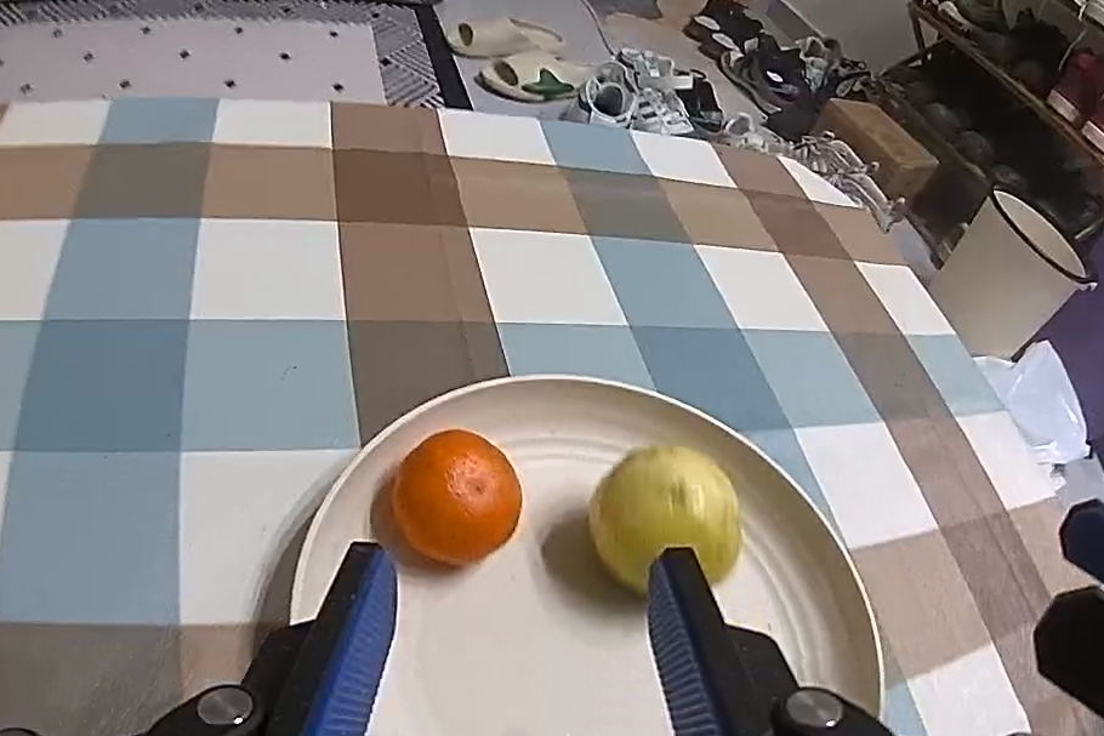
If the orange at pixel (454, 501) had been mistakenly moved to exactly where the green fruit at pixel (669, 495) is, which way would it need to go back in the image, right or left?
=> left
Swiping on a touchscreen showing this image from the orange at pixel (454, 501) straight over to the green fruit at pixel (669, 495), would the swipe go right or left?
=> right
